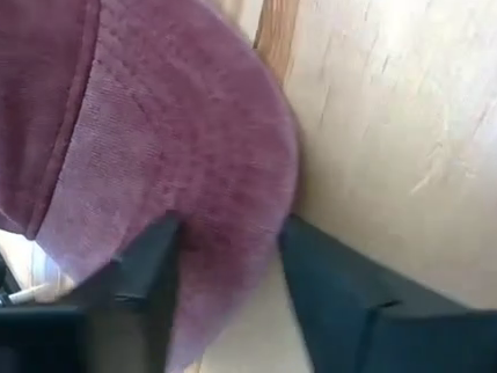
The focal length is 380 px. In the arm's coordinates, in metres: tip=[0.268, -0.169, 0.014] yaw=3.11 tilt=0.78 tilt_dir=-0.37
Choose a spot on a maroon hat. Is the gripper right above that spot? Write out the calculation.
Maroon hat: pixel (126, 125)
Spot straight below the gripper: (240, 232)
Gap right in the picture: about -0.038 m
Gap up in the picture: about 0.031 m
Picture right, in the arm's axes = (cos(yaw), sin(yaw)) = (cos(3.11), sin(3.11)) = (-1.000, 0.032)
Picture up, in the arm's axes = (-sin(yaw), cos(yaw)) = (-0.032, -1.000)
Move = gap right * picture right + gap up * picture up = -0.038 * (-1.000, 0.032) + 0.031 * (-0.032, -1.000) = (0.037, -0.032) m
New position = tip + move = (0.268, -0.169) + (0.037, -0.032) = (0.305, -0.201) m
Distance to move = sqrt(0.037^2 + (-0.032)^2) = 0.049 m
Lined up (within 0.02 m)? 0.049 >= 0.02, so no
